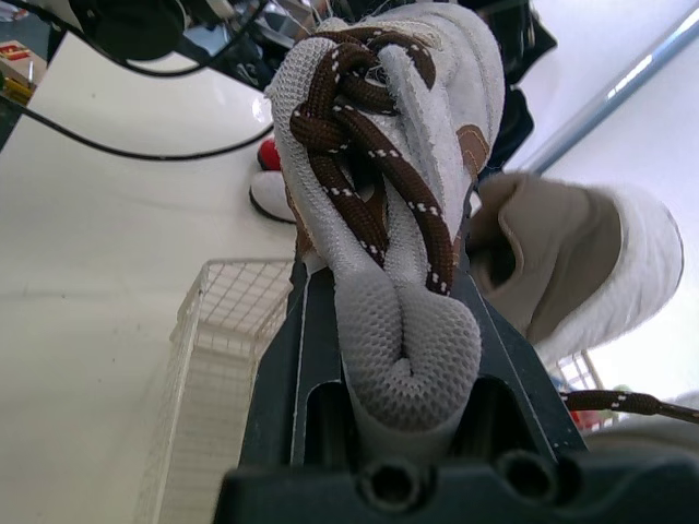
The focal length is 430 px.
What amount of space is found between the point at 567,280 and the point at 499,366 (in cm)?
19.3

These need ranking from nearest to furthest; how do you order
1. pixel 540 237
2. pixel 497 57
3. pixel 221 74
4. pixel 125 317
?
pixel 497 57 < pixel 540 237 < pixel 125 317 < pixel 221 74

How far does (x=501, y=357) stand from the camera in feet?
0.209

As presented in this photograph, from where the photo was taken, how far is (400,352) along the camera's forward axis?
6.0cm

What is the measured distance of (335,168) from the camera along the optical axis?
7.0 centimetres

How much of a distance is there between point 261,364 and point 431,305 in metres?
0.027

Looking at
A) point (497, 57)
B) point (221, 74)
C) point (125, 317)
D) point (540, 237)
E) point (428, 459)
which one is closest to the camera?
point (428, 459)

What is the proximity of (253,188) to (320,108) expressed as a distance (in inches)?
18.42

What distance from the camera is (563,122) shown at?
43.32 inches

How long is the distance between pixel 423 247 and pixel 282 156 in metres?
0.028

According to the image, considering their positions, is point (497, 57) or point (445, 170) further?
point (497, 57)

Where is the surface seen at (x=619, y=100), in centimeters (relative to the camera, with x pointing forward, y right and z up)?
(101.3, 64.6, 37.6)

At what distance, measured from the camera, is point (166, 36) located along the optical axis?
290mm

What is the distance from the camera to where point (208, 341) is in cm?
38.1

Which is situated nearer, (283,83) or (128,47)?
(283,83)

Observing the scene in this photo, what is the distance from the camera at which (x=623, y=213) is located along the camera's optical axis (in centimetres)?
23.3

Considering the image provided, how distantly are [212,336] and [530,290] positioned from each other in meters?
0.275

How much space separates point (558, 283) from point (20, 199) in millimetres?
417

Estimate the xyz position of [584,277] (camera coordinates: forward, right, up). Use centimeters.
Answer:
(22.9, 12.7, -1.0)

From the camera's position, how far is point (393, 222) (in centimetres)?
6.9

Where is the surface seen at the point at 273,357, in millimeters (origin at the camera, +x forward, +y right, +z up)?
(64, -11, -15)

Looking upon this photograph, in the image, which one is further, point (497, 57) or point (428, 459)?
point (497, 57)

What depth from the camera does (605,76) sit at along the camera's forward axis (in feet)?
3.474
